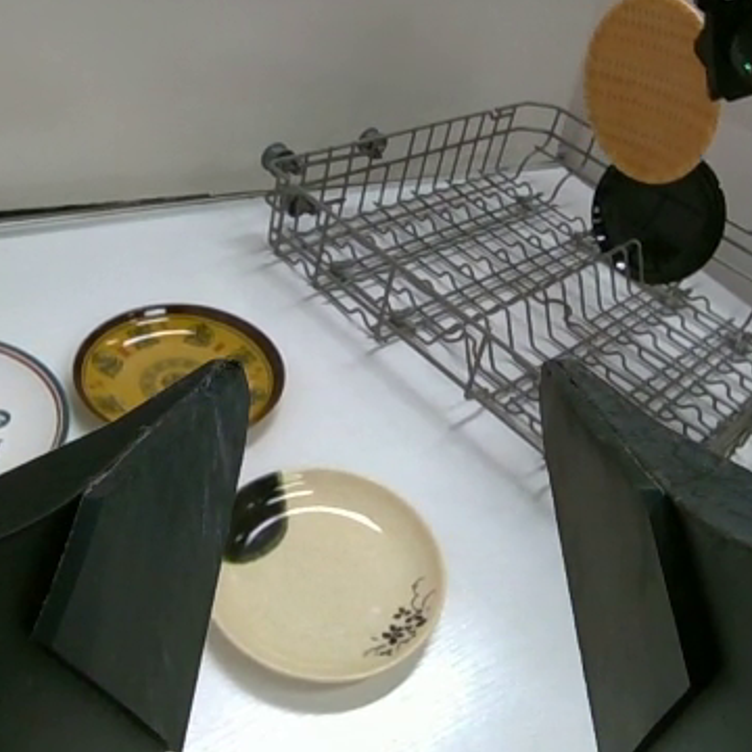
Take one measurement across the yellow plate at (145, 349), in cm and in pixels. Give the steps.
True size: about 14.9 cm
Edge pixels: (76, 362), (283, 365)
Apparent size = sqrt((283 - 76)^2 + (365 - 362)^2) = 207 px
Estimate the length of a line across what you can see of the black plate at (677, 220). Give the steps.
True size: about 14.1 cm
Edge pixels: (594, 225), (724, 222)
Apparent size = sqrt((724 - 594)^2 + (225 - 222)^2) = 130 px
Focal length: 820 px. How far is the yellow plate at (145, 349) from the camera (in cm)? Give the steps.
Depth = focal length * true size / apparent size = 820 * 14.9 / 207 = 59.0 cm
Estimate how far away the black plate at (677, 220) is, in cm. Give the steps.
Depth = focal length * true size / apparent size = 820 * 14.1 / 130 = 88.9 cm
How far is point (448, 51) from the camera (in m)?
0.93
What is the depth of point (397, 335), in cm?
70.9
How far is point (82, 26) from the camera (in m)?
0.69
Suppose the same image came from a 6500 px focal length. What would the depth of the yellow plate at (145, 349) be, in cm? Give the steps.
Depth = focal length * true size / apparent size = 6500 * 14.9 / 207 = 467.9 cm
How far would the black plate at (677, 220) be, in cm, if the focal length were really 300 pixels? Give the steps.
Depth = focal length * true size / apparent size = 300 * 14.1 / 130 = 32.5 cm
